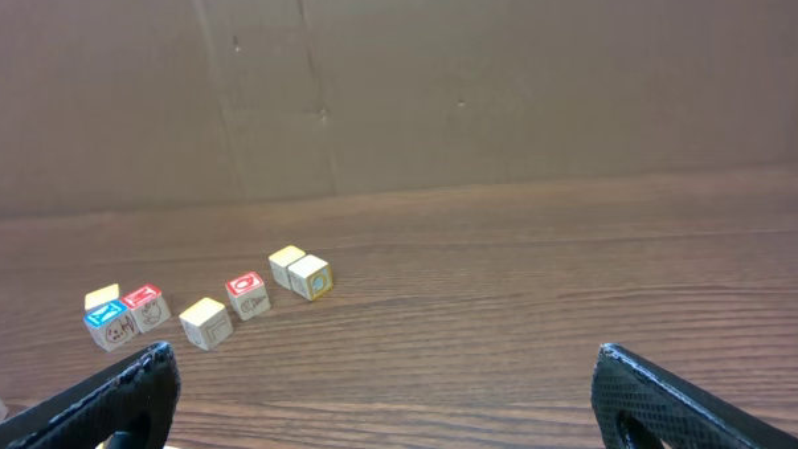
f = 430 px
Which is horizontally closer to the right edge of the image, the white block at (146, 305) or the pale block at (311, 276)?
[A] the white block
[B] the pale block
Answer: [B]
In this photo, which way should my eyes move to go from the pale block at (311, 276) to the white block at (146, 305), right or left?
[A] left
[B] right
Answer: [A]
